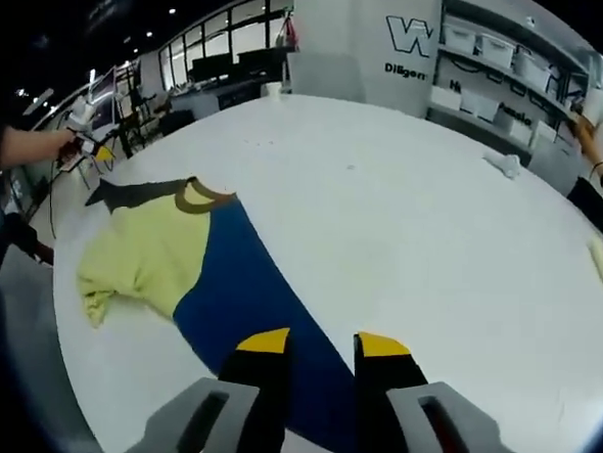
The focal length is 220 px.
What is the true 3D distance from the spot at pixel (437, 197) to the blue sleeve at (256, 315) (cm)? Return JSON. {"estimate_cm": 33.9}
Camera-to-blue sleeve at (256, 315) range (cm)? Return JSON. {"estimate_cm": 18.8}
Need depth of the spot at pixel (230, 132) from the camera. In cm, please. Return JSON. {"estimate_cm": 57.1}
Which sits closer to the camera, the spot at pixel (273, 75) or the spot at pixel (295, 172), in this frame? Return JSON. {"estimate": "spot at pixel (295, 172)"}
What distance separates the spot at pixel (398, 196) from the camera (cm)? Return JSON. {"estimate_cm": 32.3}
Let me check the distance from the spot at pixel (273, 75) to the spot at pixel (339, 336). In cm, please. Return JSON. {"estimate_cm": 276.2}
The spot at pixel (437, 197) and the spot at pixel (204, 306): which of them is farther from the lens? Return JSON. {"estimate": "spot at pixel (437, 197)"}
